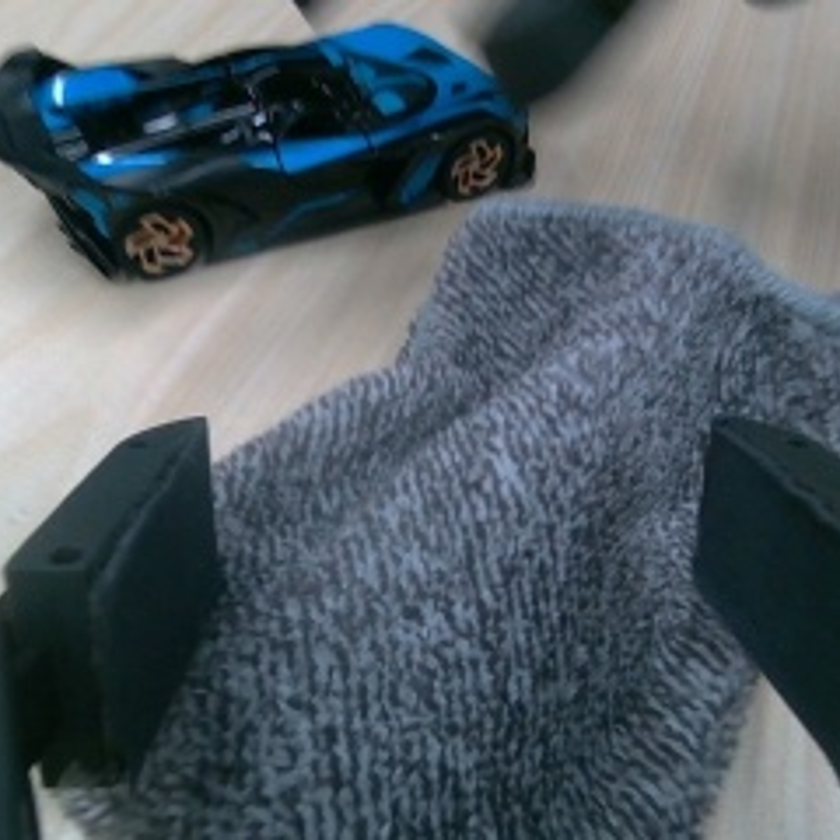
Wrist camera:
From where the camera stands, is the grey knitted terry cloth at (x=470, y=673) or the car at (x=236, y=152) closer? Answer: the grey knitted terry cloth
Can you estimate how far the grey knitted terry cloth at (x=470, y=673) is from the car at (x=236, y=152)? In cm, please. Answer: 14.5 centimetres
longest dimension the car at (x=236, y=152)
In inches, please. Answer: 5.3 inches
